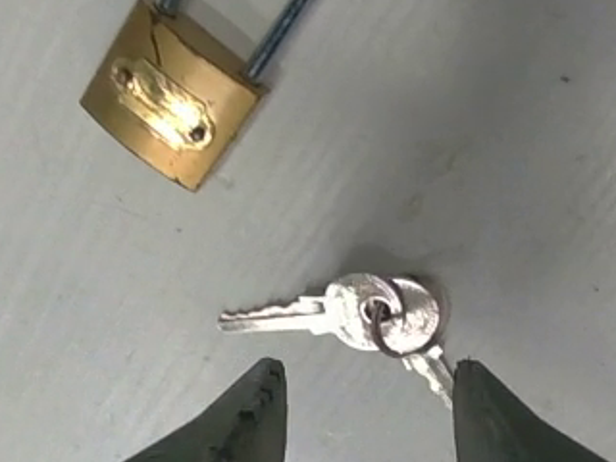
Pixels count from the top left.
- Work out whether point (x=79, y=397) or point (x=301, y=81) is the more distant one.
A) point (x=301, y=81)
B) point (x=79, y=397)
- B)
- Along the viewing direction, how far away is point (x=228, y=258)?
A) 6.8 inches
B) 3.2 inches
- A)
- How far does point (x=58, y=54) lie from the point of view of this shot?
A) 6.6 inches
B) 14.2 inches
C) 9.7 inches
- A)
- distance camera point (x=374, y=295)
A) 6.4 inches
B) 52.5 inches
C) 12.9 inches
D) 26.0 inches
- A)
- How far off is point (x=43, y=216) from whoever took this picture?
A) 7.1 inches
B) 13.5 inches
- A)
- Guess how far point (x=14, y=29) is from the lens.
A) 6.6 inches
B) 1.8 inches
C) 3.4 inches
- A)
